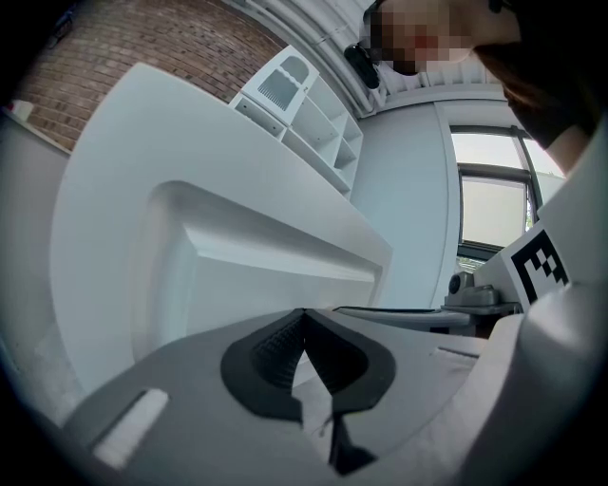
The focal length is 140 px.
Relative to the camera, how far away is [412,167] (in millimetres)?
1107

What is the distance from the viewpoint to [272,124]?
61.3 cm

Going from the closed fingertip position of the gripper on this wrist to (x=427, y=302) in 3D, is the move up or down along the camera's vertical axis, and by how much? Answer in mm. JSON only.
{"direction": "down", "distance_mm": 405}

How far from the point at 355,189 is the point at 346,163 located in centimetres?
37.0

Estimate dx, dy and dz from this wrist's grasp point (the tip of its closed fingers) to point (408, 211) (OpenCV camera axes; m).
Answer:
(0.898, -0.314, 0.972)

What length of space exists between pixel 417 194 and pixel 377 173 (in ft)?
1.581

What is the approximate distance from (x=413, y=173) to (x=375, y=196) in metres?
0.443

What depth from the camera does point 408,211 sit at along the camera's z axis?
42.30 inches

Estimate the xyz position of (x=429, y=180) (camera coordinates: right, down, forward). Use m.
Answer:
(1.124, -0.540, 0.986)

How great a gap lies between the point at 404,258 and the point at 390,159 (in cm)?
104.3

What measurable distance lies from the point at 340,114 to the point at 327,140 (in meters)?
0.337

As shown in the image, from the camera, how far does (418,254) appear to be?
0.961 meters

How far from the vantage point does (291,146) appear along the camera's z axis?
0.793 metres

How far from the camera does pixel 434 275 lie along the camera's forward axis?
2.771ft

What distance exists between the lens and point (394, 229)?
1.129 meters

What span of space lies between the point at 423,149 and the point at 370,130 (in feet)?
2.600

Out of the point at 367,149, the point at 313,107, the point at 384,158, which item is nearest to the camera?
the point at 313,107

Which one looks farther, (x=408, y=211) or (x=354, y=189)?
(x=354, y=189)

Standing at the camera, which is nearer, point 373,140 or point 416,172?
point 416,172

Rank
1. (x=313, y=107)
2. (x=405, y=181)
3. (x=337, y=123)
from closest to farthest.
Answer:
(x=313, y=107) → (x=337, y=123) → (x=405, y=181)

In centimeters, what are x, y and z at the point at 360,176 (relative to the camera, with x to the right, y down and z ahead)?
(63.4, -73.2, 147.5)

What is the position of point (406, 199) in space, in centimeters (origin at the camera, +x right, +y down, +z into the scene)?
(91.6, -37.1, 110.8)

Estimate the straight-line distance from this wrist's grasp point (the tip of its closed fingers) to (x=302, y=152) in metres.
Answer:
0.943

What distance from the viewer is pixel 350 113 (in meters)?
1.528

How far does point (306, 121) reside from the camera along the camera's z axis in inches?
34.56
